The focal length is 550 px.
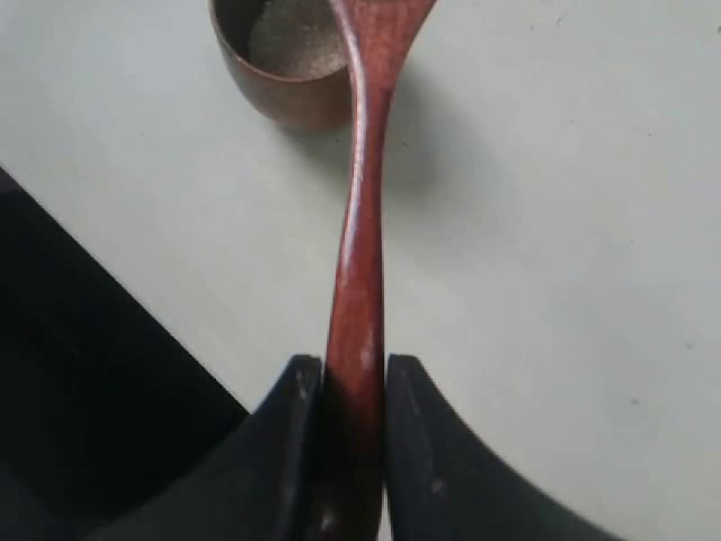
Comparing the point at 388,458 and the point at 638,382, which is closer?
the point at 388,458

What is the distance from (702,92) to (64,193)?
0.321m

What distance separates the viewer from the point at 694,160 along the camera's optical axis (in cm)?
27.2

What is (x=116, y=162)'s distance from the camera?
0.285 m

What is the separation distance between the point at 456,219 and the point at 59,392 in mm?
217

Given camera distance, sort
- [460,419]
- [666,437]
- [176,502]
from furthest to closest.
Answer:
[666,437]
[460,419]
[176,502]

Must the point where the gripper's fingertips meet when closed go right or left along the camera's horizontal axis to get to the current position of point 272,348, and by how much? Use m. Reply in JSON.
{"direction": "left", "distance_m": 0.043}

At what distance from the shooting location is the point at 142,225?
28.3 cm

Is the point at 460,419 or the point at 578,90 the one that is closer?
the point at 460,419

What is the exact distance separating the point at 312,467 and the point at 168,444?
213 mm

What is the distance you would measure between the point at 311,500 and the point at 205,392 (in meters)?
0.200

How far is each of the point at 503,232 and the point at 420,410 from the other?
7.72 inches

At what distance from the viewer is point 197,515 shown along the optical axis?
63mm

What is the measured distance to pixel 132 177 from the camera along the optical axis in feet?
0.933

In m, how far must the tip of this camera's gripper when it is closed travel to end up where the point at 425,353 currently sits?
0.158

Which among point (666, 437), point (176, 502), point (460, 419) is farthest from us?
point (666, 437)

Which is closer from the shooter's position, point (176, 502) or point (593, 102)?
point (176, 502)

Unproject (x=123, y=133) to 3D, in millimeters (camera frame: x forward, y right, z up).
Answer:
(286, -120, 58)

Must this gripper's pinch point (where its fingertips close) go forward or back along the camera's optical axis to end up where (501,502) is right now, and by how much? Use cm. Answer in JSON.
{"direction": "back", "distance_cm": 5.3}

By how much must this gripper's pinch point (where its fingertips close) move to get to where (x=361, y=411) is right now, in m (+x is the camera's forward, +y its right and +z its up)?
(-0.017, 0.001, 0.002)

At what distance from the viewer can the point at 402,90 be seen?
27.9 cm

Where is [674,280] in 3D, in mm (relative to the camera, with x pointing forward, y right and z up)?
(270, 152, -16)

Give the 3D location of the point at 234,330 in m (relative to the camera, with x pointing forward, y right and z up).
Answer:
(0.279, -0.062, -0.042)

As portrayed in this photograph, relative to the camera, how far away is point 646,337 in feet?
0.884

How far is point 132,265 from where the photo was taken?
11.13 inches

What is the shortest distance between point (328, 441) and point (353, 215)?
4.6 centimetres

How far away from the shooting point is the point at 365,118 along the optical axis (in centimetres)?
12.7
